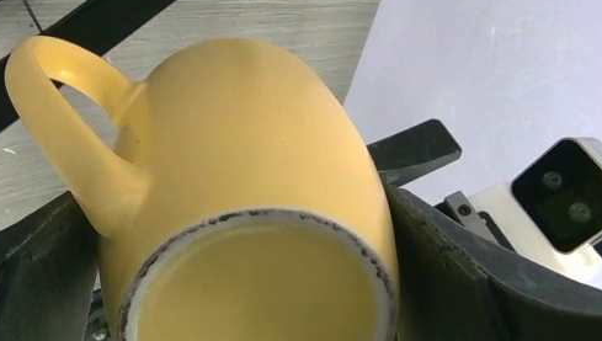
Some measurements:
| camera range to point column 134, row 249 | 0.098 m |
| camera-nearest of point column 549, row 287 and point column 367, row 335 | Point column 549, row 287 |
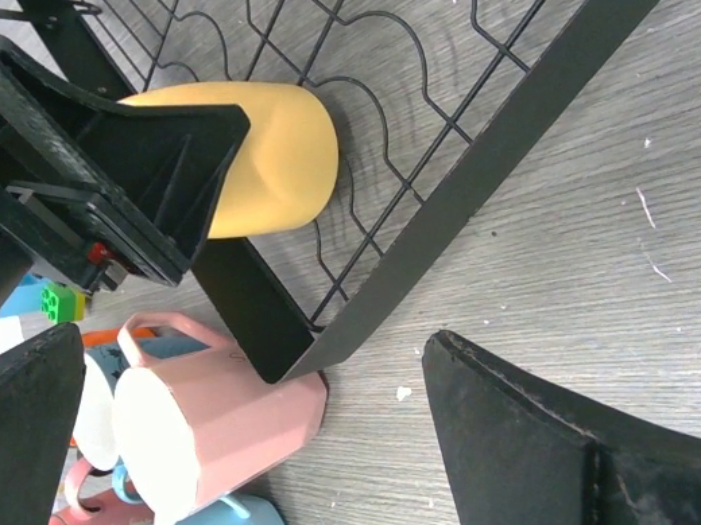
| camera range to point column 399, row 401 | 0.334 m |
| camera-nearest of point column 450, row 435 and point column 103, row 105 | Point column 450, row 435 |
